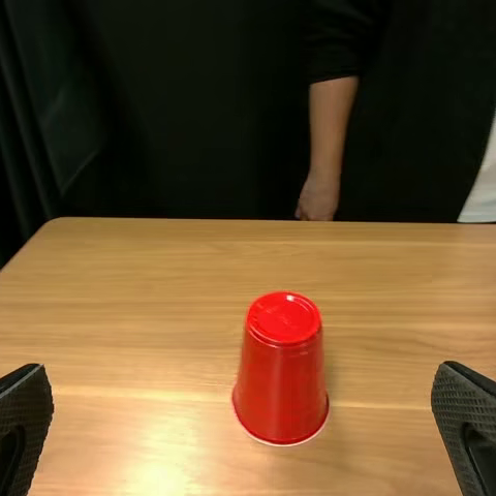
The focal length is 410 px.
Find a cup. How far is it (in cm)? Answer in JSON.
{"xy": [280, 397], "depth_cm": 33.5}
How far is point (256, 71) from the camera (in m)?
0.65
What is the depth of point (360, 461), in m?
0.35
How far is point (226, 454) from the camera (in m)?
0.35
